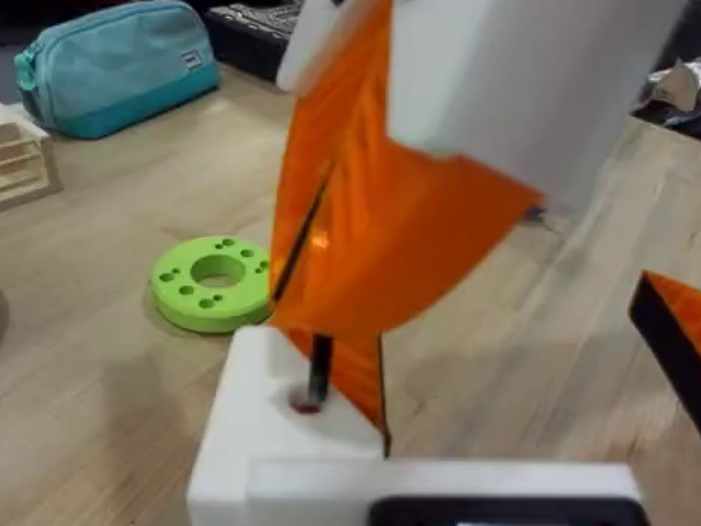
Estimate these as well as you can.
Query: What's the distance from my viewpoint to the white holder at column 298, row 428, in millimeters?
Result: About 119 millimeters.
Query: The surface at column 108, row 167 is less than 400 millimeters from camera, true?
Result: No.
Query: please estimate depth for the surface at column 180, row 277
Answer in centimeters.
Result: About 38.7 centimeters.
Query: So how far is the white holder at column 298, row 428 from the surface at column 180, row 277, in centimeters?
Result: About 28.9 centimeters.
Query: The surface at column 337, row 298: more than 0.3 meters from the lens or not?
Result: No.
